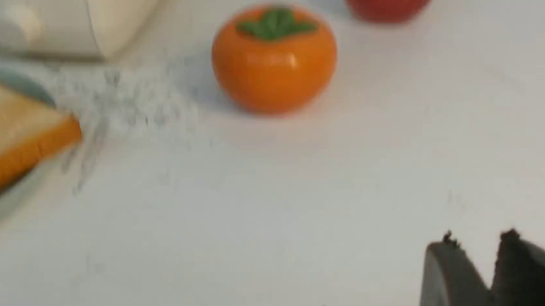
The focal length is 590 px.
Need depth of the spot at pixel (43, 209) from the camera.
320mm
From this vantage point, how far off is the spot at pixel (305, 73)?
361mm
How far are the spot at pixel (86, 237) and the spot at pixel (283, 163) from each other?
121mm
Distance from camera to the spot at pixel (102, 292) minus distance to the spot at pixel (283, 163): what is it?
-78mm
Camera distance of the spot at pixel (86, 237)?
304mm
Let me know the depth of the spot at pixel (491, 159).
358mm
